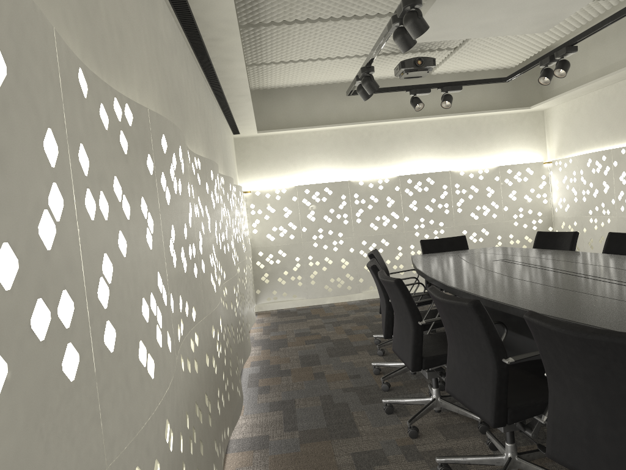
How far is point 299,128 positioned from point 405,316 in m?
3.84

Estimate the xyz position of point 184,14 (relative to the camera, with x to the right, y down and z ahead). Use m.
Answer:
(-0.56, -0.97, 2.38)

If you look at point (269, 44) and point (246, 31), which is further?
point (269, 44)

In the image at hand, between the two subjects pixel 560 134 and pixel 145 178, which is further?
pixel 560 134

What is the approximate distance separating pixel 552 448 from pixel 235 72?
2728 millimetres

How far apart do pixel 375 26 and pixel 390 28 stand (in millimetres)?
1512

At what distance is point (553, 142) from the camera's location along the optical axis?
635 centimetres

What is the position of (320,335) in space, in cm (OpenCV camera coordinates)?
(6, 89, 484)

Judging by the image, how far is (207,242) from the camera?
2.27 metres

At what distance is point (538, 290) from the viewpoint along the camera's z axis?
241 centimetres

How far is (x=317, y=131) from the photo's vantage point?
6301 mm

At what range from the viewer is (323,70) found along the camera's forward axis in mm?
5426

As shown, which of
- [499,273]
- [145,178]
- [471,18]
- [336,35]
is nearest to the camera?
[145,178]

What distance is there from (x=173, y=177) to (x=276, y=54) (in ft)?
11.4

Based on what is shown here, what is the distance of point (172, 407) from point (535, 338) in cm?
104

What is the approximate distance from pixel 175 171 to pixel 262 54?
3.37 meters

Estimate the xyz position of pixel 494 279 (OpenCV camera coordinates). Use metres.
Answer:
(0.95, 0.23, 2.84)

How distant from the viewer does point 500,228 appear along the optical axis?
636cm

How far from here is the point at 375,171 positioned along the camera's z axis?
251 inches

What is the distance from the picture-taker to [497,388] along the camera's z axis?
1842 mm

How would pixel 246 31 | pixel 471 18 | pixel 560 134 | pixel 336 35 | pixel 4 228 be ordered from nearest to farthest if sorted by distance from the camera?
pixel 4 228 < pixel 471 18 < pixel 246 31 < pixel 336 35 < pixel 560 134

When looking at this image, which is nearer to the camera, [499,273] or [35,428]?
[35,428]

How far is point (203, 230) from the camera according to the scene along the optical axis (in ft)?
7.30
